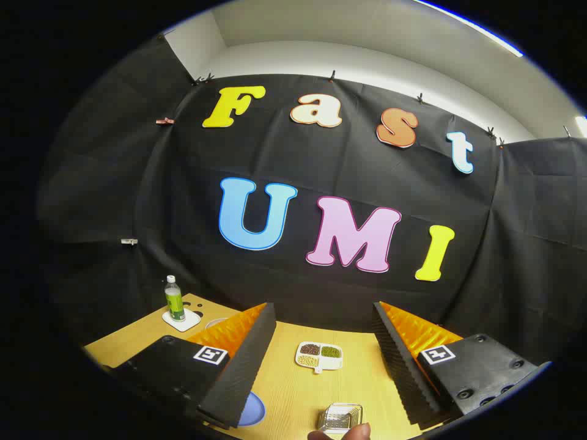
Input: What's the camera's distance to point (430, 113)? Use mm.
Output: Close to 652mm.
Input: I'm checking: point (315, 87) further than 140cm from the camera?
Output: No.
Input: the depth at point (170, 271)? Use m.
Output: Roughly 0.859m from the viewpoint.
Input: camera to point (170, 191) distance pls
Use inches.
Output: Point (170, 191) sits about 32.8in away.
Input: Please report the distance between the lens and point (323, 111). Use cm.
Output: 71.9cm from the camera.
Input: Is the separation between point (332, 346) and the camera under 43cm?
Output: No.
